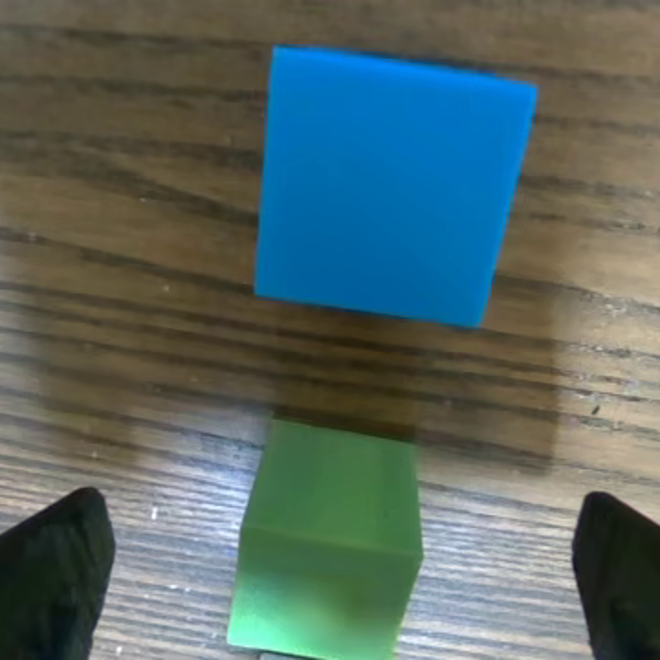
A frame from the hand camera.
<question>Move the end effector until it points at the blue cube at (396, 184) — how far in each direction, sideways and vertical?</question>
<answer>right 0.6 cm, up 5.7 cm</answer>
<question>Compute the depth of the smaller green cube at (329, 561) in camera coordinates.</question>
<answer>8.4 cm</answer>
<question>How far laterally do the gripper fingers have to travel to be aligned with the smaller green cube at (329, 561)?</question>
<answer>left 0.2 cm</answer>
